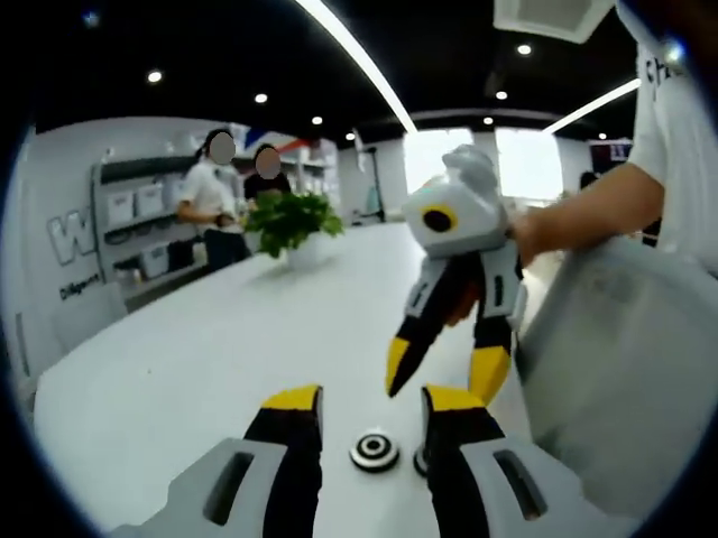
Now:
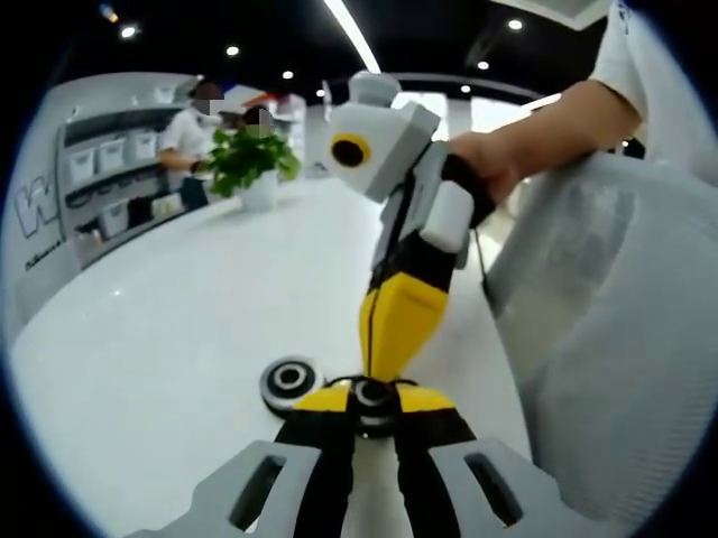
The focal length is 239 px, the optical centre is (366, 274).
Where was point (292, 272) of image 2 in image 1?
[354, 349]
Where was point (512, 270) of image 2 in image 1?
[539, 342]
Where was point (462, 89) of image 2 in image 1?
[485, 121]
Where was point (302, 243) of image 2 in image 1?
[357, 316]
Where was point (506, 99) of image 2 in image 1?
[528, 125]
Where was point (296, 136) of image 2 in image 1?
[330, 181]
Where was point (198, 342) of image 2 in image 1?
hidden
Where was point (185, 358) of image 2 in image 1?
hidden
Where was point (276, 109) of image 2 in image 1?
[308, 155]
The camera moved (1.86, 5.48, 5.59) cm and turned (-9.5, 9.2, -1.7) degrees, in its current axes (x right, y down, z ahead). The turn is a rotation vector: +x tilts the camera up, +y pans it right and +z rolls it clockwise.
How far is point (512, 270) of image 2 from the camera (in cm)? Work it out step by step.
In image 1: (539, 342)
Lens distortion: too large to triangulate
Estimated depth ≈ 23.3 cm
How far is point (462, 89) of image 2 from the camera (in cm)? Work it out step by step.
In image 1: (485, 121)
Lens distortion: too large to triangulate
Estimated depth ≈ 364.4 cm
